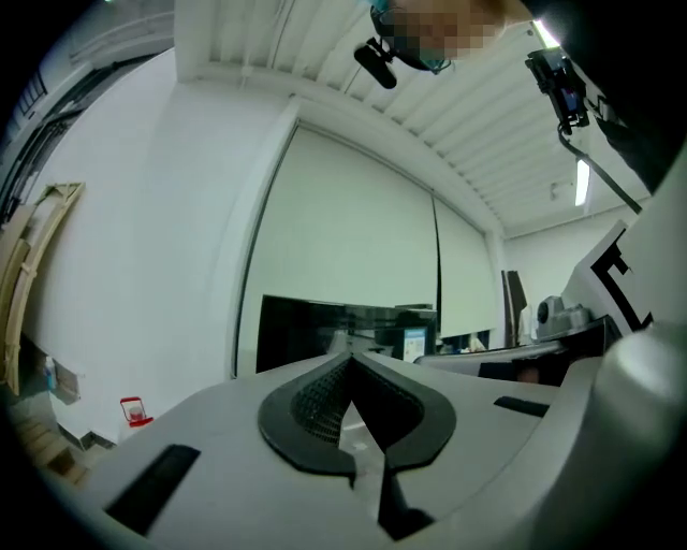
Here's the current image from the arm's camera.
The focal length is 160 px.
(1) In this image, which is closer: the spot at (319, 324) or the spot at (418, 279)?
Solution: the spot at (319, 324)
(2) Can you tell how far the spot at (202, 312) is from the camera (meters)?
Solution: 0.56 m
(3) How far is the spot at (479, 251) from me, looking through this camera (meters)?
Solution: 2.67 m
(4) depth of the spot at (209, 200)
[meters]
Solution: 0.63 m
